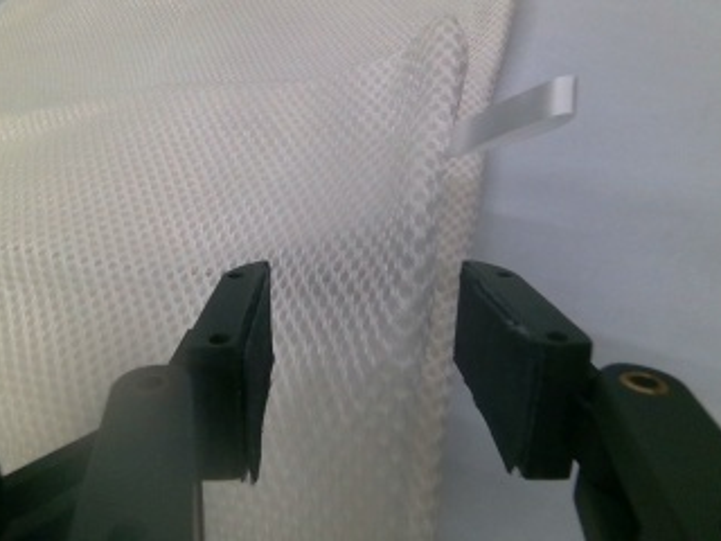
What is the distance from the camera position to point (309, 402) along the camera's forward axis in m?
0.124

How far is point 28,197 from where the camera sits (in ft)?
0.651

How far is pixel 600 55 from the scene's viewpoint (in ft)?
0.754

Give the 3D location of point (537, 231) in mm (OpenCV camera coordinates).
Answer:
(63, -14, 182)

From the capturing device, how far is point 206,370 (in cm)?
7.1

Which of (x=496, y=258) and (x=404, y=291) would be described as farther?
(x=496, y=258)

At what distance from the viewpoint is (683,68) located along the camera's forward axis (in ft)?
0.706

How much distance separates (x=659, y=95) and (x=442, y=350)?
14.7 cm

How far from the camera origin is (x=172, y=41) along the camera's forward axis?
293 mm

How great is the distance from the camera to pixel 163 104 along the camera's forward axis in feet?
0.772

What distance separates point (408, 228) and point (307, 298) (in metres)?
0.038

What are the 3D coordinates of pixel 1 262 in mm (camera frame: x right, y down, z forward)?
(-133, -3, 169)

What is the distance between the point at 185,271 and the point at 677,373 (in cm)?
15.7

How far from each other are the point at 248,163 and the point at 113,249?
0.216ft

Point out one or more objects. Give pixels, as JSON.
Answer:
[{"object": "small tag", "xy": [519, 118]}]

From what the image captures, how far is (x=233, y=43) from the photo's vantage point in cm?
28.2

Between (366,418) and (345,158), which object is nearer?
(366,418)

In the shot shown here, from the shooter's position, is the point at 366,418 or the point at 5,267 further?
the point at 5,267
